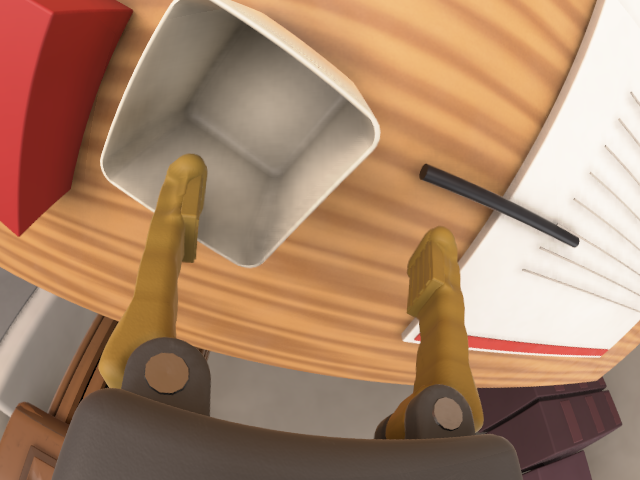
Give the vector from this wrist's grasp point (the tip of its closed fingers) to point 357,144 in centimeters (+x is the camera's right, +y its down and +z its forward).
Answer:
(1.6, -2.7, -1.9)

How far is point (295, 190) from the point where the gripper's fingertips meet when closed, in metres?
0.027

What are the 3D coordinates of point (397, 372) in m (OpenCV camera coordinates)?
(0.110, 0.188, 0.393)

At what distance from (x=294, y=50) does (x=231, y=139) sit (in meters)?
0.128

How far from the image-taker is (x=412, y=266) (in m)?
0.139

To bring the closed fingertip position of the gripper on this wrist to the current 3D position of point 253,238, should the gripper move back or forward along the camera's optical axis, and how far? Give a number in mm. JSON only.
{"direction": "forward", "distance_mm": 20}

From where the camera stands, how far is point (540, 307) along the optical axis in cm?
29.2

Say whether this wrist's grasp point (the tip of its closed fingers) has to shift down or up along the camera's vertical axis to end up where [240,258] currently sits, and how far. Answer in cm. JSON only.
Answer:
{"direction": "down", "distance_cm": 2.0}

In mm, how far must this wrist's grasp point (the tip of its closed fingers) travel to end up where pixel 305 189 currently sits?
15

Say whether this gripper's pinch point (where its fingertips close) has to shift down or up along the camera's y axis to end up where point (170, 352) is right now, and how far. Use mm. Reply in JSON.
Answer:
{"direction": "down", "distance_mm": 34}

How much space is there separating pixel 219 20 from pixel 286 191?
0.102 meters

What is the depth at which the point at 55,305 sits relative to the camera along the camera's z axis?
86.8cm

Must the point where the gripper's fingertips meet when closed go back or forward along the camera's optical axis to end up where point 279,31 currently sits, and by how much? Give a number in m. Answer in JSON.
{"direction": "back", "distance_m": 0.029}

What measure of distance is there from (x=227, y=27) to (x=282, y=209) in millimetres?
110

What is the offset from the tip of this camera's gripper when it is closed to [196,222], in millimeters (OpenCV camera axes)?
(-39, 5, -42)

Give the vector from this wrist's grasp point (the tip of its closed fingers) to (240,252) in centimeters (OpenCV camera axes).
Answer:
(-3.7, 1.7, 0.8)

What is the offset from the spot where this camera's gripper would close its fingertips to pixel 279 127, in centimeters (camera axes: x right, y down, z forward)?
(-2.6, -6.5, 5.9)

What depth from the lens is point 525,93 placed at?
16.9 cm

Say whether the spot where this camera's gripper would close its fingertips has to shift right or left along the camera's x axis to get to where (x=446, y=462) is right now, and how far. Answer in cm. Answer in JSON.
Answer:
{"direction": "right", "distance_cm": 2.4}

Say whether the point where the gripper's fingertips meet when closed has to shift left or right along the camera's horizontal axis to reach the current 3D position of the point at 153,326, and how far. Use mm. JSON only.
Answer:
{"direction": "left", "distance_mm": 36}
